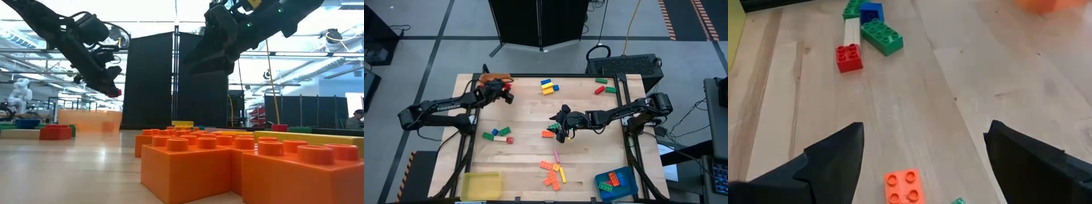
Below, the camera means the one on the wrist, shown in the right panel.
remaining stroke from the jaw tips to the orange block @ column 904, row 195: 6.6 centimeters
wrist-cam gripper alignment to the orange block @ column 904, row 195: 1.0 centimeters left, then 10.1 centimeters down
